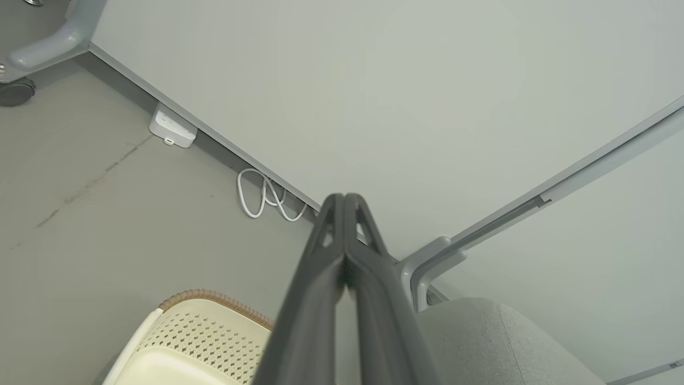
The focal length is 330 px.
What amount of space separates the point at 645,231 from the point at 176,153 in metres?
1.228

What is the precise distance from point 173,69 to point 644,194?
114.5cm

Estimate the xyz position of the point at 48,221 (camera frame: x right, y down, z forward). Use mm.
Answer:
(-446, 45, 500)

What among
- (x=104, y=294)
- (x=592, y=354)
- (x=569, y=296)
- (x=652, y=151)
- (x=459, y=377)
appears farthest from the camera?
(x=592, y=354)

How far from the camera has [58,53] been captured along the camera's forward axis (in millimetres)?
586

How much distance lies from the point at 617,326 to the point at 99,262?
1.556m

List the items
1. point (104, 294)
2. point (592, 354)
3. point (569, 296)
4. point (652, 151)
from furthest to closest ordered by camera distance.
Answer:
point (592, 354) > point (569, 296) > point (652, 151) > point (104, 294)

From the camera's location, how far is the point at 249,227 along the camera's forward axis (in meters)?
0.771

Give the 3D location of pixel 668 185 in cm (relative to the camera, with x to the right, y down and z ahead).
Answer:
(81.2, -1.6, 75.2)

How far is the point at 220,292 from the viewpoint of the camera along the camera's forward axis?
2.068 ft

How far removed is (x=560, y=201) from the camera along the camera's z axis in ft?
2.655

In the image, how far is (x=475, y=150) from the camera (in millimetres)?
738

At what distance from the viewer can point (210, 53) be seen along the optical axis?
0.646 metres

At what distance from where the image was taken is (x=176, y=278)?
588 millimetres

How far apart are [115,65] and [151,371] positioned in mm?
592

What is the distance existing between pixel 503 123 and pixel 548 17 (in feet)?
0.706

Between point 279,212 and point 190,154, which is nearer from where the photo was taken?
point 190,154

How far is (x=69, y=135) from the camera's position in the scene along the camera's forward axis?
59.6 centimetres

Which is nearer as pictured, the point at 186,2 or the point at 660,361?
the point at 186,2

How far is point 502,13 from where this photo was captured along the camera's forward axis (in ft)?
1.843

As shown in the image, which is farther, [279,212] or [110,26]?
[279,212]

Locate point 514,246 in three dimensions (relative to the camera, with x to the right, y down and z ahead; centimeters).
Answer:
(49.2, 15.4, 91.7)

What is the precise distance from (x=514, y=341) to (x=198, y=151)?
776 millimetres
